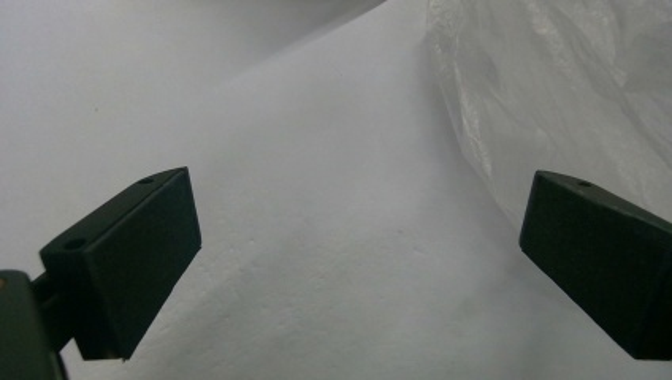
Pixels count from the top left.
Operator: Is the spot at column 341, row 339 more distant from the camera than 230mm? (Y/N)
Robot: N.
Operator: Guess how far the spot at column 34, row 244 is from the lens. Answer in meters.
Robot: About 0.133m.
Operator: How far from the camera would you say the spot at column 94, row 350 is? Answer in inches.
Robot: About 2.4in.
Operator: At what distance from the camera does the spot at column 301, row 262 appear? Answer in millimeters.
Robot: About 127mm.
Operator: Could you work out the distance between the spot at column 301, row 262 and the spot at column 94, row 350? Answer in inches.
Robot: About 2.9in.
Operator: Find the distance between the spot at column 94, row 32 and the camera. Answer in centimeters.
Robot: About 18.8cm.
